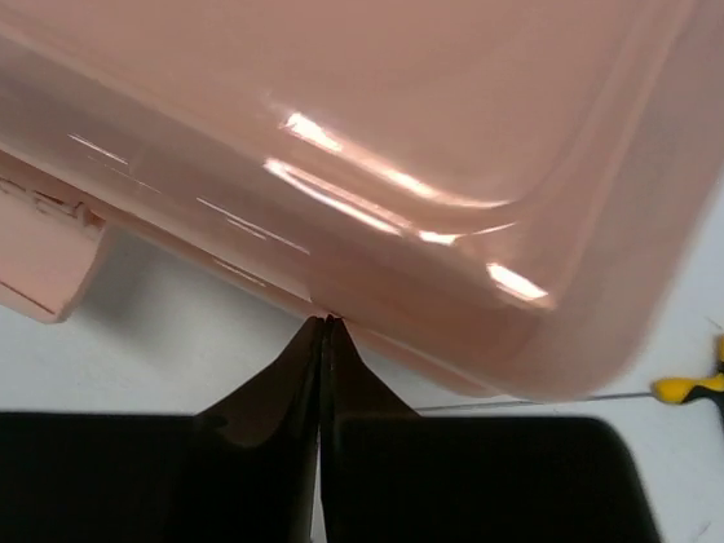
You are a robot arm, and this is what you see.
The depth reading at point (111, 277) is 299 millimetres.
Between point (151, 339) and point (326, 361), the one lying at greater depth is point (151, 339).
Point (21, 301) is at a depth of 198 millimetres.
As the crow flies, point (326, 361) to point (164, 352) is 217 millimetres.
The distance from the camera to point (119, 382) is 294 millimetres.
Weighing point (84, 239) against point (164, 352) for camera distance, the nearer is point (84, 239).
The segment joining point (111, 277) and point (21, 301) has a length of 103 millimetres.
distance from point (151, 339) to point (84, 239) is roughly 107 millimetres
